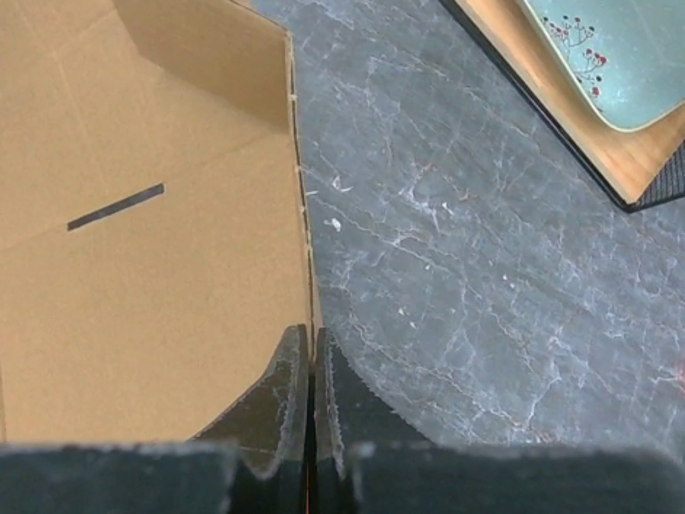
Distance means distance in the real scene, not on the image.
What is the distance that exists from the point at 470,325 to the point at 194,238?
7.80 inches

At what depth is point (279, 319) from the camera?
190 mm

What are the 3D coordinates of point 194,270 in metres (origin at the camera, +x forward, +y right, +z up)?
(0.214, -0.056, -0.005)

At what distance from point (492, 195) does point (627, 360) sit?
146 millimetres

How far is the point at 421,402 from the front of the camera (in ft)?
1.09

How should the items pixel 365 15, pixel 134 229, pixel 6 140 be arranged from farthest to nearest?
pixel 365 15 → pixel 6 140 → pixel 134 229

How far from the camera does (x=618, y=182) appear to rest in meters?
0.40

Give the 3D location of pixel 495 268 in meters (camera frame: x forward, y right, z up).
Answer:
(0.366, 0.097, -0.007)

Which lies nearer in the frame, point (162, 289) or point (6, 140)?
point (162, 289)

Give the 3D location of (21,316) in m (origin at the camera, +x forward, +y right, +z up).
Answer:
(0.251, -0.146, -0.027)

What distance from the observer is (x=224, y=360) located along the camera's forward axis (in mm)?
198

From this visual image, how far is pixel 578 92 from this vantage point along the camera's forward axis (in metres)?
0.37

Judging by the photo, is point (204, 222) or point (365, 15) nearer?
point (204, 222)

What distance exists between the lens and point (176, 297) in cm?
21.5

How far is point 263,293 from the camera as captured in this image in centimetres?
19.6

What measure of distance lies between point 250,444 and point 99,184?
200 mm

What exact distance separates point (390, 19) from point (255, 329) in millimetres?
261

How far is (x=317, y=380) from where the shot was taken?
0.348ft

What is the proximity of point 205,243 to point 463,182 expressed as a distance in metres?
0.21

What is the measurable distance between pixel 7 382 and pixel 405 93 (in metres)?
0.28

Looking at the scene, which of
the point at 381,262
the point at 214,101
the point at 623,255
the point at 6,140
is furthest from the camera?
the point at 623,255

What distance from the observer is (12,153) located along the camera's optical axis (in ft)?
0.84

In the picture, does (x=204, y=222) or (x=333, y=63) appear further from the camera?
(x=333, y=63)
